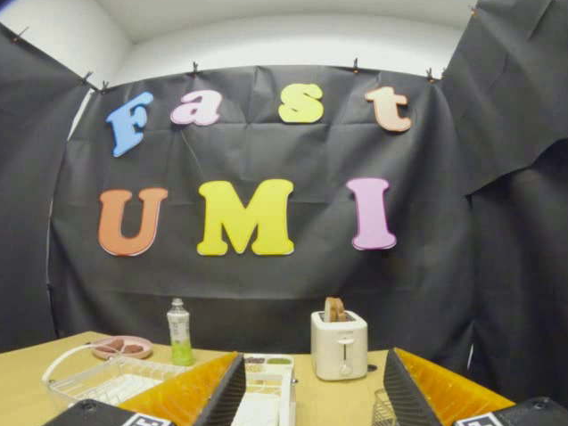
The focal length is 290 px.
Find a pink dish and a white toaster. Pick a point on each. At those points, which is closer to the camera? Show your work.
Pink dish: at (120, 347), depth ≈ 67.9 cm
White toaster: at (338, 347), depth ≈ 60.3 cm
Depths: 60.3 < 67.9
Closer to the camera: white toaster
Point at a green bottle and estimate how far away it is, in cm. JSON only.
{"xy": [178, 333], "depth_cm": 64.8}
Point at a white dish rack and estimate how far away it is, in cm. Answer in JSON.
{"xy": [266, 415], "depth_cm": 39.7}
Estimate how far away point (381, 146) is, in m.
1.063
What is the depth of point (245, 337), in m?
0.907
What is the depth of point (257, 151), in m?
1.008
